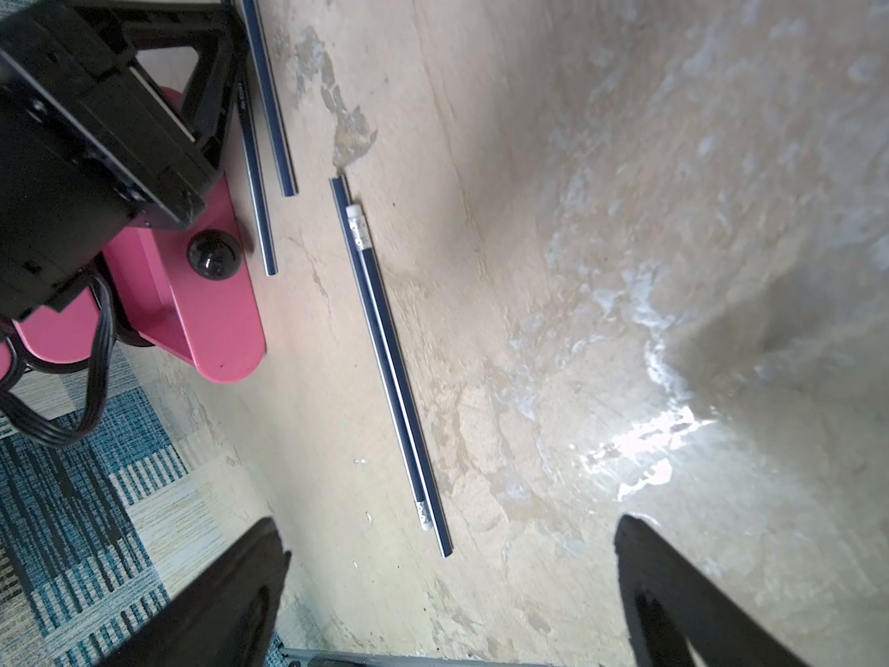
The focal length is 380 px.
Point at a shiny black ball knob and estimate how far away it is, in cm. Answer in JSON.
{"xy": [216, 255], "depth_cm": 23.7}
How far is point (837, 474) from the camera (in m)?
0.099
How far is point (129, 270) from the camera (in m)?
0.363
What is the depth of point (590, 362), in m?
0.132
